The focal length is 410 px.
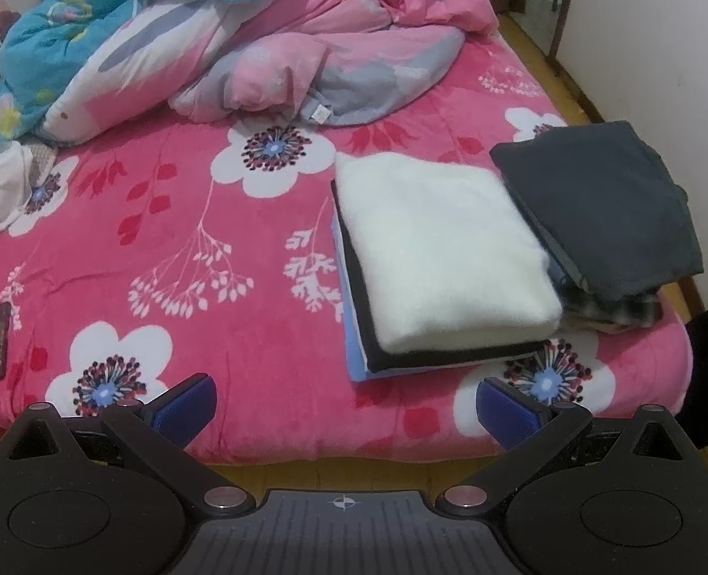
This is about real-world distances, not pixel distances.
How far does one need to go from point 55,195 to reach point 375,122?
730 mm

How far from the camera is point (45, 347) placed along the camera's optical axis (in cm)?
53.0

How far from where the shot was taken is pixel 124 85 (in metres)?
0.648

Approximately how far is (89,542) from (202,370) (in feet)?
1.664

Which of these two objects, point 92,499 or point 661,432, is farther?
point 661,432

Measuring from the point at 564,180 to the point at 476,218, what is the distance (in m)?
0.146

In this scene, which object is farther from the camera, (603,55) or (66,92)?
(603,55)

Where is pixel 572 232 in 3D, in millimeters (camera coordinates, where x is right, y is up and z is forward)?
(265, 66, 437)

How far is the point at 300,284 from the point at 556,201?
14.68 inches

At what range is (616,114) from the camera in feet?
4.555

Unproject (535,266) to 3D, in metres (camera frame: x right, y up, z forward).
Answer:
(0.203, 0.023, 0.422)

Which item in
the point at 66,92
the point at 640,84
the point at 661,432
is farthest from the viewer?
the point at 640,84

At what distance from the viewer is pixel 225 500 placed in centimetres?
6.0

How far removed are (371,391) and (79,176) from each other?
2.582ft

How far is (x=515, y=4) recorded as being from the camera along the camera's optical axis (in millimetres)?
2115

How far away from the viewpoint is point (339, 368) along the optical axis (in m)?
0.514

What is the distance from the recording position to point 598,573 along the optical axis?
0.038 metres

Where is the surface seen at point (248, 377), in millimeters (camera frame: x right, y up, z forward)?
(-138, -118, 510)

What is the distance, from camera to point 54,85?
2.087 feet

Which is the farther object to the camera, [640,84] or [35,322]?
[640,84]

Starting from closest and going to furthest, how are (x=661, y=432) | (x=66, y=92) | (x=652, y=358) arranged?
(x=661, y=432)
(x=652, y=358)
(x=66, y=92)

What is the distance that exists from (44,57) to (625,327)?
4.071ft

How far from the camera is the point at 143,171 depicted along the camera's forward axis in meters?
0.732
